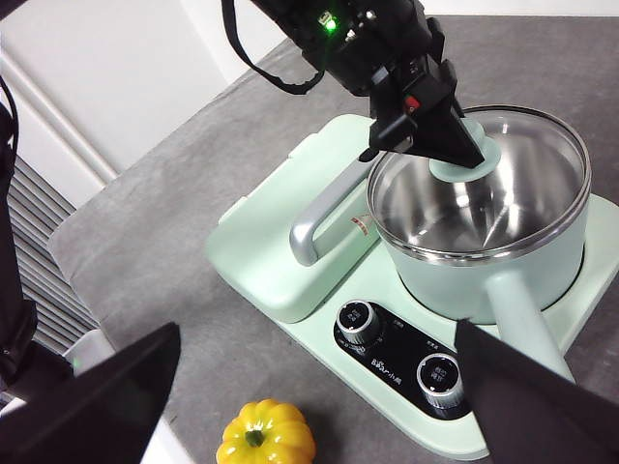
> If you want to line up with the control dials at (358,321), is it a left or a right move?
right
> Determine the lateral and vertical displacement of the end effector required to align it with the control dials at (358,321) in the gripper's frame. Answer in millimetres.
right: 34 and down: 131
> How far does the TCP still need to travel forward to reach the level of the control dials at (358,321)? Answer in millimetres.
209
